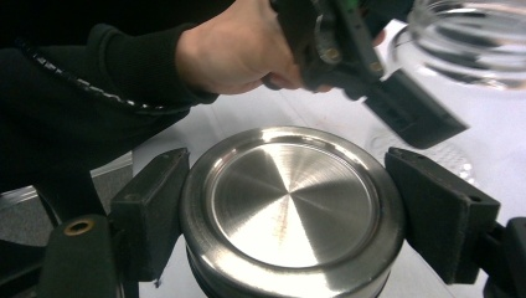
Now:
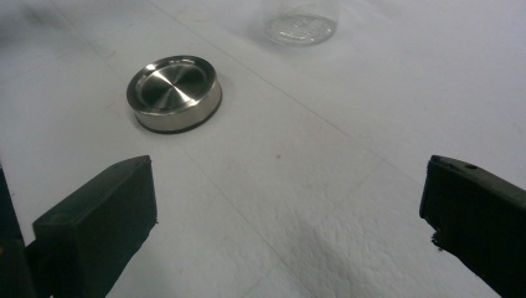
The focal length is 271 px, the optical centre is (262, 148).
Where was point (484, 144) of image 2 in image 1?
out of view
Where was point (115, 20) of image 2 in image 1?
[253, 121]
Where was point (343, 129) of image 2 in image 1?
out of view
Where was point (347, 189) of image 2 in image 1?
out of view
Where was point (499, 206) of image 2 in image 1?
on the gripper
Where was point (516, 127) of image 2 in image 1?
out of view
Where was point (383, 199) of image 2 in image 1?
out of view
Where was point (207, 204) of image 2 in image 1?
out of view
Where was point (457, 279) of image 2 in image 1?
out of view
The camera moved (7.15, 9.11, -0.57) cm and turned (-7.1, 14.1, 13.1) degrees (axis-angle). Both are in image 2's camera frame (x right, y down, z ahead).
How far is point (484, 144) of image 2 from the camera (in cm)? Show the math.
In image 1: out of view, so can't triangulate
Depth by eye ~ 18.0 cm
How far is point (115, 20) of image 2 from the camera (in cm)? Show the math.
In image 1: (253, 121)
Lens distortion: small
Without the rotation = (253, 121) rotated by (7.1, -14.1, -13.1) degrees = (173, 96)
Parallax in y = 96 - 20 = 76 px
Pixels from centre = 96 - 148 = -52 px
Depth = (focal length * move down - pixels from centre * move ahead) / parallax = (271 * 9.11 - (-52) * (-0.57)) / 76 = (2468.81 - 29.64) / 76 = 2439.17 / 76 = 32.1 cm
